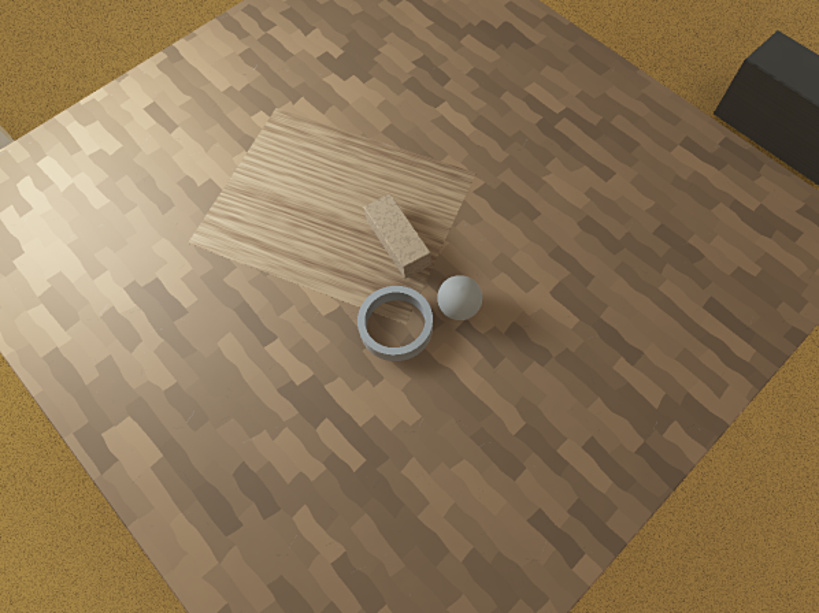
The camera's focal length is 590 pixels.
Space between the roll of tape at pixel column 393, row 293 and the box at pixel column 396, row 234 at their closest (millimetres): 23 millimetres
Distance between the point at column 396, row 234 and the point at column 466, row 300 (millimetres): 138 millimetres
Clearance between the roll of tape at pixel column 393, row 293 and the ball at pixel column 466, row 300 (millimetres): 11 millimetres
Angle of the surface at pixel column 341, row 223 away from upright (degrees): 90°
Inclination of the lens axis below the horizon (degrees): 65°
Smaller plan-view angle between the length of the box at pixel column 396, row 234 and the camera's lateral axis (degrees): 60°
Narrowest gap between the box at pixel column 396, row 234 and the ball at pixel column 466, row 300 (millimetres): 44 millimetres
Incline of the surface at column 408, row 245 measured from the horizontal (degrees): 0°
